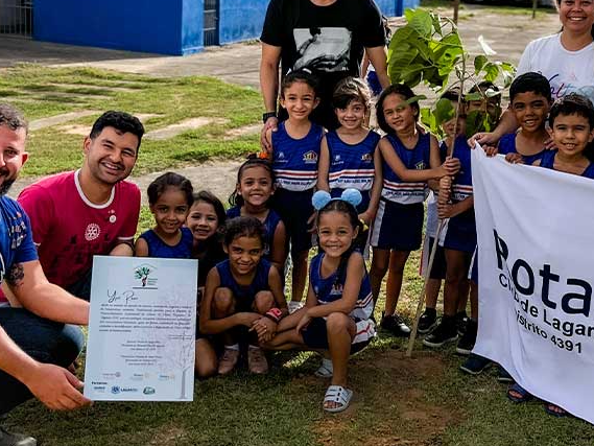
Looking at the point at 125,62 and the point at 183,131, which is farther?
the point at 125,62

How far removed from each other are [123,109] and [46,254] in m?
6.47

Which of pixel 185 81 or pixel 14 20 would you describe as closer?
pixel 185 81

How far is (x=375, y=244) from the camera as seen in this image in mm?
4503

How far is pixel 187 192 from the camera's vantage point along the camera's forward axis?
13.6 feet

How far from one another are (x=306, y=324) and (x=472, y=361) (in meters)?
0.84

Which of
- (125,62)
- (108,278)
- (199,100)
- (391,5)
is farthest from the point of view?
(391,5)

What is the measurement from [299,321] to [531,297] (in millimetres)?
1032

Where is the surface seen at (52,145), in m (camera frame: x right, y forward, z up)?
(-2.18, 8.07, 0.69)

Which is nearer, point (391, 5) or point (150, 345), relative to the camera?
point (150, 345)

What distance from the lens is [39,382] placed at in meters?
3.00

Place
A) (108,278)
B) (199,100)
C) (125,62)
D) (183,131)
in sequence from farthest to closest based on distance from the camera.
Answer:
(125,62)
(199,100)
(183,131)
(108,278)

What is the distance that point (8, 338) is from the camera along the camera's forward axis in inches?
120

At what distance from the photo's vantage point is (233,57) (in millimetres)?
15347

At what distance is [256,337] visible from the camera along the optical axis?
160 inches

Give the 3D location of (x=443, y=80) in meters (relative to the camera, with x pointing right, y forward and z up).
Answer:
(0.70, 4.24, 0.68)

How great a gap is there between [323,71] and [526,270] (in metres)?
1.52

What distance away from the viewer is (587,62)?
4184 millimetres

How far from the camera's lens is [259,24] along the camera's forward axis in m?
18.1

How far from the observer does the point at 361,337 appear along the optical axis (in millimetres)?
3992

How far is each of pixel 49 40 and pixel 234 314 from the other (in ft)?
42.5

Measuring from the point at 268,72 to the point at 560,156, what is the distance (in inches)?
64.5

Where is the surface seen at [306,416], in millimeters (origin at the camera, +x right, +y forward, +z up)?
(40, 3726, -801)
